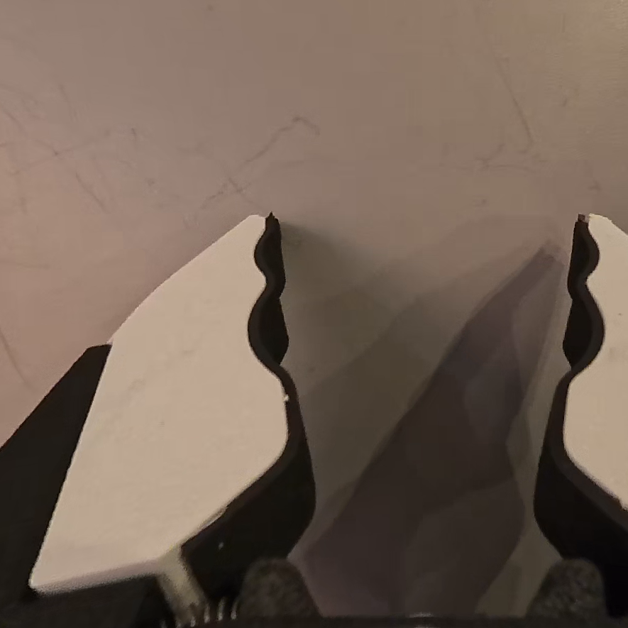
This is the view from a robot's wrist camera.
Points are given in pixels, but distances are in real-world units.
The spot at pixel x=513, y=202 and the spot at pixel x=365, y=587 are 10.6 centimetres apart.
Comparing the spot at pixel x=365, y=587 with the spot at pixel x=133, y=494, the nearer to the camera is the spot at pixel x=133, y=494.
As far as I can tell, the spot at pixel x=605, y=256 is 9.6 centimetres from the camera.
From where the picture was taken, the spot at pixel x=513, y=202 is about 14.0 centimetres away.
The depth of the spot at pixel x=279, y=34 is 14.3 centimetres.
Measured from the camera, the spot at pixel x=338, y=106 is 14.3 centimetres away.
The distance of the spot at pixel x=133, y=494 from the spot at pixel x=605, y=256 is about 8.3 centimetres.
